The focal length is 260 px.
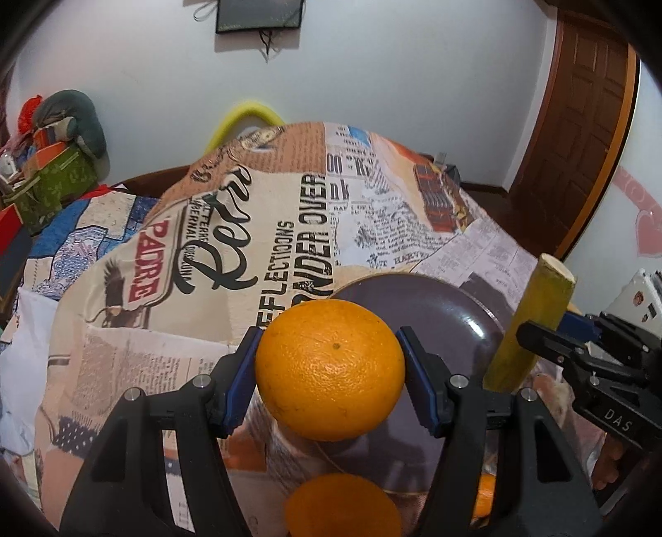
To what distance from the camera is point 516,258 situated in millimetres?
317

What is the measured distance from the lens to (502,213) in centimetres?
169.2

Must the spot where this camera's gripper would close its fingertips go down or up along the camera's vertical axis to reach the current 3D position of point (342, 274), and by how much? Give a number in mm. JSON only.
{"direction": "up", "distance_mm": 26}

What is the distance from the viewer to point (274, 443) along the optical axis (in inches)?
5.43

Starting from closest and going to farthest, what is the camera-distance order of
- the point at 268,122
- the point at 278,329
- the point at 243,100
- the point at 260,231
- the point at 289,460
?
the point at 278,329, the point at 289,460, the point at 260,231, the point at 243,100, the point at 268,122

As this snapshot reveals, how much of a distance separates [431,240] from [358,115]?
1235 mm

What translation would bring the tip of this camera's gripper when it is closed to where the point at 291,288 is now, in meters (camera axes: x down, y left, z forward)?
(-0.014, 0.038, 0.108)

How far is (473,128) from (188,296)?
1962mm

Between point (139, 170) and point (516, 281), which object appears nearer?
point (516, 281)

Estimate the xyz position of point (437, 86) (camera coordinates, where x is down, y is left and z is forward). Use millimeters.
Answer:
(-1096, -641, 1167)

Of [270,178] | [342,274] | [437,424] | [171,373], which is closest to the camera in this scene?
[437,424]

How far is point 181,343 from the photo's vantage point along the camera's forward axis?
17.1cm

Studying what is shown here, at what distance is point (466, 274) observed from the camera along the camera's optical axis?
274 mm

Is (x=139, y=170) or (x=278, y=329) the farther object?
(x=139, y=170)

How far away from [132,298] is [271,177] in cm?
30.0

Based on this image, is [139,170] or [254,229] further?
[139,170]

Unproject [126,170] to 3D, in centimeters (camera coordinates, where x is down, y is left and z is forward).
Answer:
(-55.9, 118.8, 103.8)

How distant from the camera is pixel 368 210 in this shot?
1.265ft

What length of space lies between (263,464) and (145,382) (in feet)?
0.36

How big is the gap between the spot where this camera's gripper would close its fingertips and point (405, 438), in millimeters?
107

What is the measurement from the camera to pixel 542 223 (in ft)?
4.95

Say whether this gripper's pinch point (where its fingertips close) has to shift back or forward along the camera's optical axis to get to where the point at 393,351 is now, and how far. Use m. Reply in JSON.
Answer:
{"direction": "back", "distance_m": 0.038}

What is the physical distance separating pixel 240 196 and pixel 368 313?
332mm

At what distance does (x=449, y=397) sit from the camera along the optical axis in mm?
69

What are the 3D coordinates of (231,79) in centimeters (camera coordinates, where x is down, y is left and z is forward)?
(-91.9, 49.4, 92.6)

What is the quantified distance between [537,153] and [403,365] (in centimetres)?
230.4

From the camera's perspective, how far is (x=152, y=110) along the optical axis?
0.88 meters
